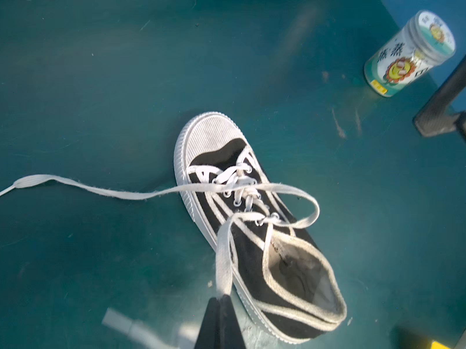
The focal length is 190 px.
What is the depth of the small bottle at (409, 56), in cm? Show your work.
Actual span ≈ 7.4 cm
Edge pixels: (393, 36), (423, 73)
Span in pixels = √((423 − 393)² + (73 − 36)²) = 48 px
Distance = focal length × actual span ÷ span in pixels = 190 × 7.4 ÷ 48 = 29.3 cm
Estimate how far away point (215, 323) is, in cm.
7.4
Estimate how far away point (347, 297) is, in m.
0.25
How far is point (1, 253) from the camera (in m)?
0.17
